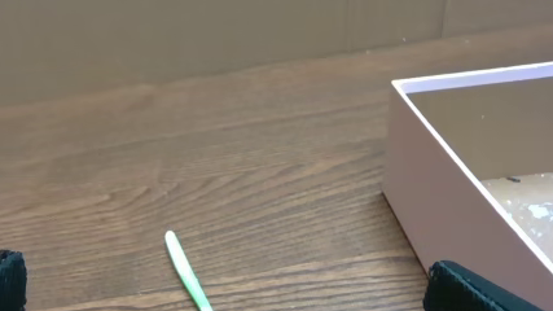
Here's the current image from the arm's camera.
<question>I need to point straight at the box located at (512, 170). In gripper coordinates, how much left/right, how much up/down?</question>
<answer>23.7 centimetres to the right; 11.1 centimetres down</answer>
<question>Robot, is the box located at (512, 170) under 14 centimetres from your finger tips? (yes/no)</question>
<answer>No</answer>
